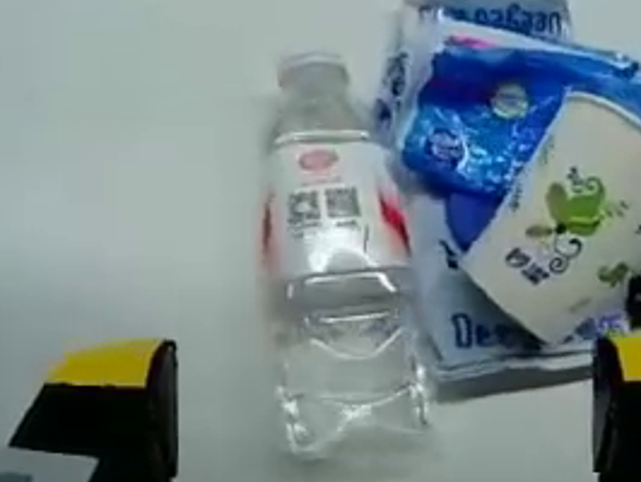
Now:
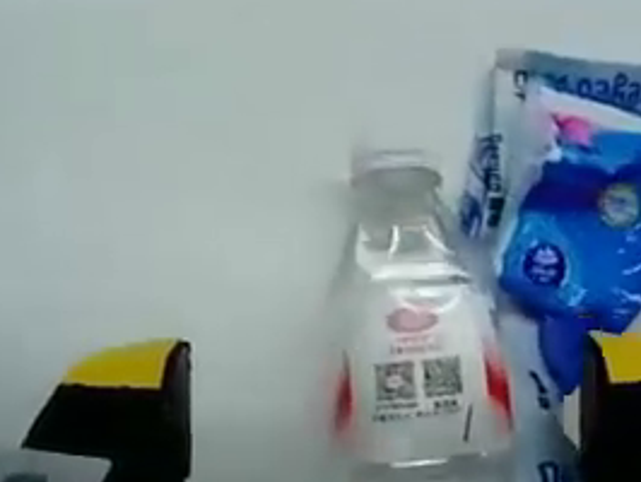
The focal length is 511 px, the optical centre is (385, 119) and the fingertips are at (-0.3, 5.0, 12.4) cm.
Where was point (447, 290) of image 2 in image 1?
[348, 143]
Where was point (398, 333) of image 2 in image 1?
[306, 171]
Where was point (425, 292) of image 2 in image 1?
[330, 145]
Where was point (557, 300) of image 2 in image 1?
[458, 176]
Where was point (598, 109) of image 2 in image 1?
[494, 32]
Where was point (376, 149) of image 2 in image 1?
[292, 55]
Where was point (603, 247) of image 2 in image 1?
[497, 133]
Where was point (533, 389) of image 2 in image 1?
[442, 252]
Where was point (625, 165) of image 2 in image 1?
[505, 59]
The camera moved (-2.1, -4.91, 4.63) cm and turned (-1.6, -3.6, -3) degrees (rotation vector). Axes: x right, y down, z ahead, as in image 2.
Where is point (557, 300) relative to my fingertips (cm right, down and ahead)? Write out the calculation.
Match in image 1: (458, 176)
Lens distortion: too large to triangulate
Depth ≈ 18.4 cm
Right of the camera ≈ 6.8 cm
Down from the camera ≈ 7.1 cm
Offset = (right, down, depth) - fingertips = (6.8, 7.1, 18.4) - (-0.3, 5.0, 12.4) = (7.1, 2.1, 6.0) cm
Is that point where the fingertips would close? no
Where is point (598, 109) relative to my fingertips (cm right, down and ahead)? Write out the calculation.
Match in image 1: (494, 32)
Lens distortion: significant, but it mostly cancels in the depth
With the camera's turn undone = (494, 32) rotated by (1.6, 3.6, 3) degrees = (534, 23)
Disparity in y = 23 - 109 = -86 px
Pixels from centre = 23 - 119 = -96 px
Depth = (focal length · move down - pixels from centre · move ahead) / disparity = (511 · (-4.91) - (-96) · 4.63) / (-86) = (-2509.01 - (-444.48)) / (-86) = -2064.53 / (-86) = 24.0 cm
Right of the camera ≈ 10.7 cm
Down from the camera ≈ -0.5 cm
Offset = (right, down, depth) - fingertips = (10.7, -0.5, 24.0) - (-0.3, 5.0, 12.4) = (11.0, -5.5, 11.6) cm
Is that point where the fingertips would close? no
